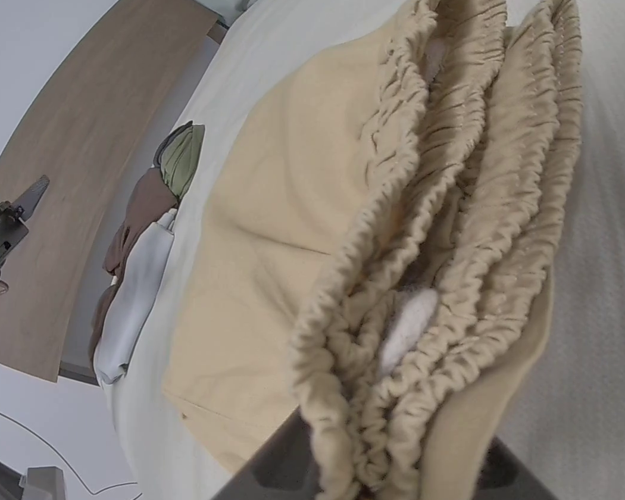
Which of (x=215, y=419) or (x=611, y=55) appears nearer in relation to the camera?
(x=611, y=55)

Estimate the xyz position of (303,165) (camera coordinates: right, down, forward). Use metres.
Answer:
(-0.005, -0.041, 0.148)

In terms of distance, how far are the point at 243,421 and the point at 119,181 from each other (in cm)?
104.7

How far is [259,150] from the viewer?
198 mm

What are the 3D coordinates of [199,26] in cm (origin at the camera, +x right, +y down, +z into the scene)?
(-53.0, -92.6, 111.9)

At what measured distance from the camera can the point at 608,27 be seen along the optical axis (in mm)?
64

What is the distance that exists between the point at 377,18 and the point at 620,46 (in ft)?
0.649

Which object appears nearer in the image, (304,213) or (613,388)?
(613,388)

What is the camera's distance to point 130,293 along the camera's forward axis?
0.462m

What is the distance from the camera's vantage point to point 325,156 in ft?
0.453

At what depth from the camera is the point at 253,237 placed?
16.3 centimetres

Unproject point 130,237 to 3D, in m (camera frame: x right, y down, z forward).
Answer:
(-0.314, -0.015, 0.510)

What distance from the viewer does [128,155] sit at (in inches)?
37.91

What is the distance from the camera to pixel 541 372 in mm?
71

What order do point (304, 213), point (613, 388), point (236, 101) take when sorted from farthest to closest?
point (236, 101)
point (304, 213)
point (613, 388)

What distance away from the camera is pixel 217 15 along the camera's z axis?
45.51 inches

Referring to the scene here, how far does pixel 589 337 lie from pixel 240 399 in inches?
5.43

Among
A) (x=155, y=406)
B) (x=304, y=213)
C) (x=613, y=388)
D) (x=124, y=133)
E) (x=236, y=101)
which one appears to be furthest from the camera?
(x=124, y=133)

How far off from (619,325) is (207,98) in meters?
0.837

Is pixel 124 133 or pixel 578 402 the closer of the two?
pixel 578 402

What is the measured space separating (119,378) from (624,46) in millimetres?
682

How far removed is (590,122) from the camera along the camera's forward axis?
0.070 metres

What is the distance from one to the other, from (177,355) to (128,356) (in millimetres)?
332
